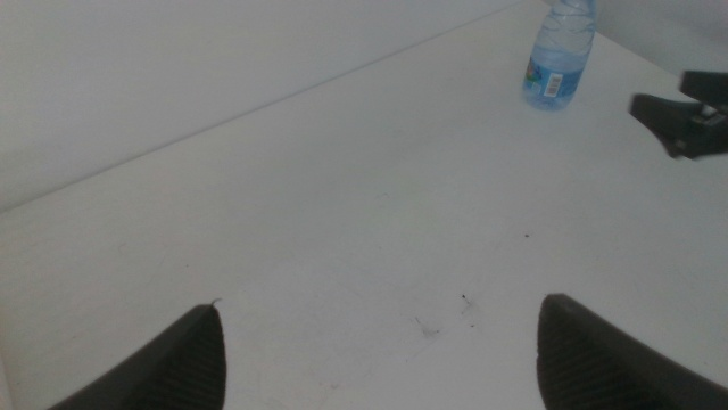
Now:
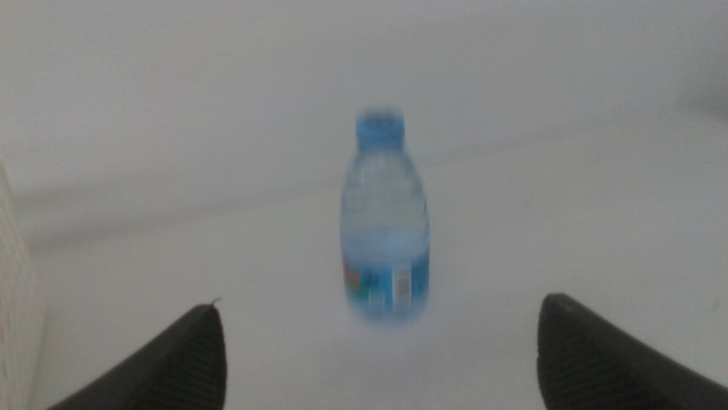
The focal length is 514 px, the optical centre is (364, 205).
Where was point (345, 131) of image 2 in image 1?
[228, 68]
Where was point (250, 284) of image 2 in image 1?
[169, 240]
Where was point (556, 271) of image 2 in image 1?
[420, 196]
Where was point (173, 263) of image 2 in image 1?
[90, 225]
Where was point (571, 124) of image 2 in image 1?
[440, 24]
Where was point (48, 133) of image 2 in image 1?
out of view
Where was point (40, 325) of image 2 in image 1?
out of view
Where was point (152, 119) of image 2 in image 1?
[32, 93]
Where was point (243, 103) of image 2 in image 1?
[122, 61]
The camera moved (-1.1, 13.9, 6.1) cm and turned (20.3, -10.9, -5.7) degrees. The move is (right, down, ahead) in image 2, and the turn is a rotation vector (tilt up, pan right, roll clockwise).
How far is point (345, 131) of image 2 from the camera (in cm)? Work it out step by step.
Match in image 1: (228, 68)
Lens distortion: small
With the camera's turn undone = (228, 68) rotated by (-20.3, 10.9, 5.7) degrees = (337, 248)
Shift in y = 248 − 131 = 117 px
Pixels from centre = 248 − 205 = 43 px
Depth = (focal length × move down − pixels from centre × move ahead) ÷ shift = (514 × 13.9 − 43 × 6.1) ÷ 117 = (7144.6 − 262.3) ÷ 117 = 6882.3 ÷ 117 = 58.8 cm
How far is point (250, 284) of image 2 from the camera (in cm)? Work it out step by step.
Match in image 1: (169, 240)
Lens distortion: small
With the camera's turn undone = (169, 240) rotated by (-20.3, 10.9, 5.7) degrees = (252, 412)
Shift in y = 412 − 284 = 128 px
Pixels from centre = 412 − 205 = 207 px
Depth = (focal length × move down − pixels from centre × move ahead) ÷ shift = (514 × 13.9 − 207 × 6.1) ÷ 128 = (7144.6 − 1262.7) ÷ 128 = 5881.9 ÷ 128 = 46.0 cm
